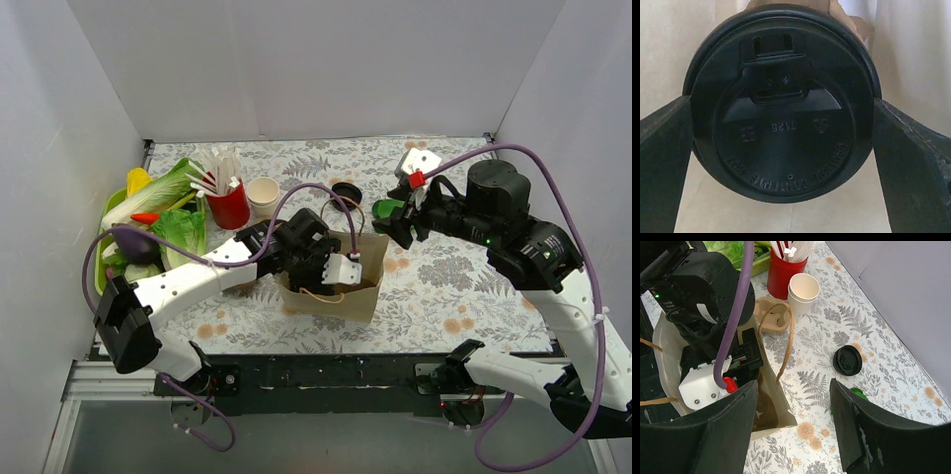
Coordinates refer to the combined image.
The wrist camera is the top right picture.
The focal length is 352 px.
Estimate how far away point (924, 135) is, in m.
0.102
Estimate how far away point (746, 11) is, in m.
0.139
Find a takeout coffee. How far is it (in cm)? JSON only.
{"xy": [780, 71], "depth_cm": 13.9}
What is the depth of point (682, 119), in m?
0.128
